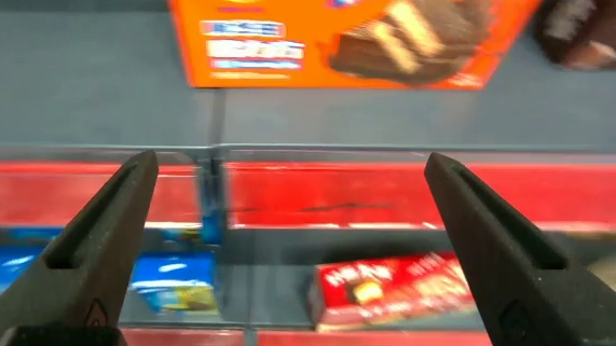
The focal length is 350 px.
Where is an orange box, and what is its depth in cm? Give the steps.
Pixel: (386, 33)
Edges: (178, 34), (518, 34)
Apparent size = 518 - 178 = 340 px
True size ~ 18.1 cm
Distance = focal length * true size / apparent size = 350 * 18.1 / 340 = 18.6 cm
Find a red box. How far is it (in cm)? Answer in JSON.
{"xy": [370, 292], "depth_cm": 44.4}
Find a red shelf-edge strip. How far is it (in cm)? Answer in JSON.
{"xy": [404, 345], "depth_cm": 51.4}
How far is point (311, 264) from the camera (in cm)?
57.1
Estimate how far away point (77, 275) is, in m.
0.070
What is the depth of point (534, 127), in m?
0.198
